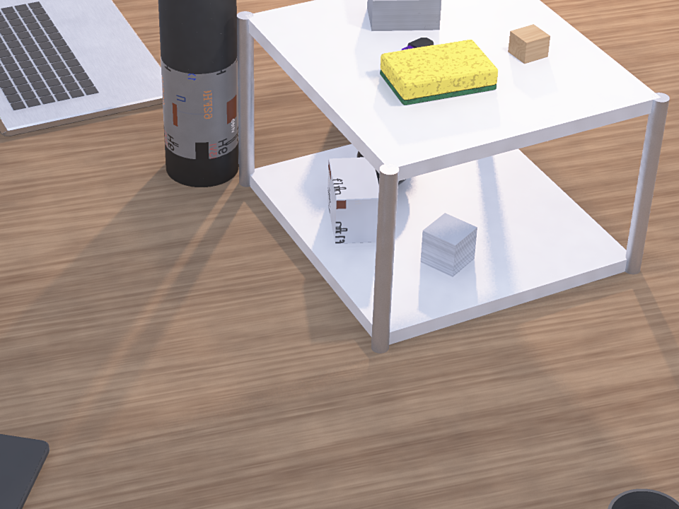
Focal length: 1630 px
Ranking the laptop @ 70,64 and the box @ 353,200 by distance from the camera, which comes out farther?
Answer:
laptop
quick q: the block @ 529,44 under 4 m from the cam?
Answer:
Yes
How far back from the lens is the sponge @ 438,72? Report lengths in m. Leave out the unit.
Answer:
1.7
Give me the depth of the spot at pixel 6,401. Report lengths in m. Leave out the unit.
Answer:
1.6
